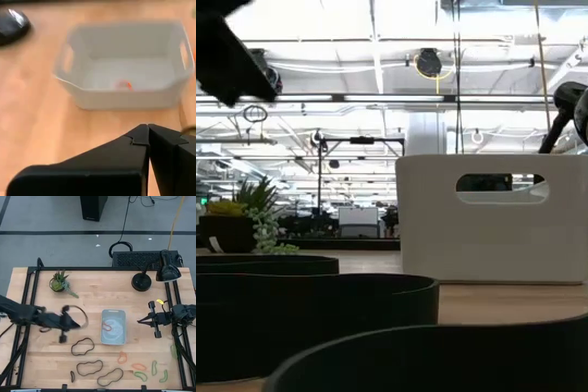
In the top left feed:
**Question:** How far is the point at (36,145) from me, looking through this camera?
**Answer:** 11.4 in

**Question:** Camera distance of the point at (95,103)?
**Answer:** 11.2 in

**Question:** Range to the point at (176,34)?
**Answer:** 11.4 in

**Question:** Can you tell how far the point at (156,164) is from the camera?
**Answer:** 3.1 in

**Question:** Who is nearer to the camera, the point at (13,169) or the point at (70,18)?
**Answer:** The point at (13,169)

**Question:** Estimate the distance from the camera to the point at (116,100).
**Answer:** 10.6 in

